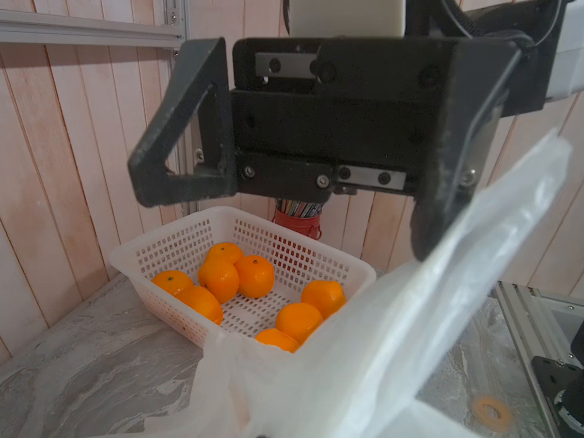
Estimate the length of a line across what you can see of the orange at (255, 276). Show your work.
Actual size ≈ 7.0 cm
Edge pixels: (252, 255), (259, 297)
Apparent size = sqrt((259 - 252)^2 + (297 - 255)^2) = 43 px
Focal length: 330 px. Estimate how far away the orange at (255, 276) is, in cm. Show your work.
Depth = focal length * actual size / apparent size = 330 * 7.0 / 43 = 53.7 cm
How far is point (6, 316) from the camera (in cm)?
45.8
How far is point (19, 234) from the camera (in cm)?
45.7
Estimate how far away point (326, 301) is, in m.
0.499
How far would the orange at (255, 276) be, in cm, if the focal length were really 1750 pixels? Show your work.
Depth = focal length * actual size / apparent size = 1750 * 7.0 / 43 = 284.9 cm
